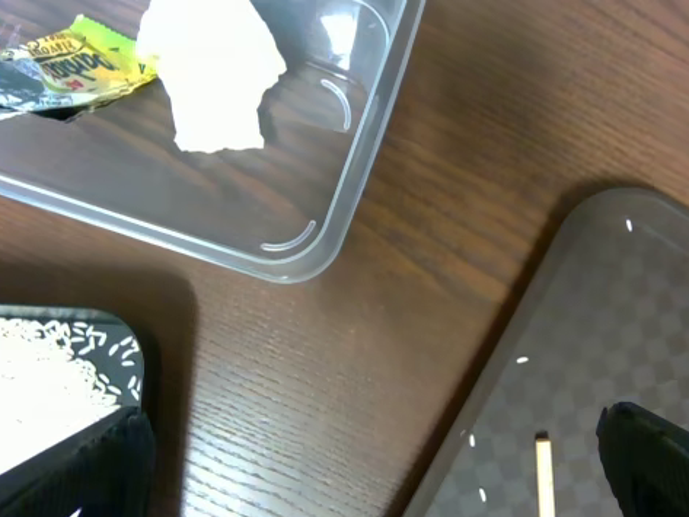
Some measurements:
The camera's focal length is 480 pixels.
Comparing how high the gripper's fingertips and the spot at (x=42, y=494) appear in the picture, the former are higher.
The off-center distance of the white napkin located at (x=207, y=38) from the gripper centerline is 8.0 cm to the left.
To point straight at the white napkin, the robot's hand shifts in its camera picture up.
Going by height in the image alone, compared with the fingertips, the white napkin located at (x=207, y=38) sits higher.
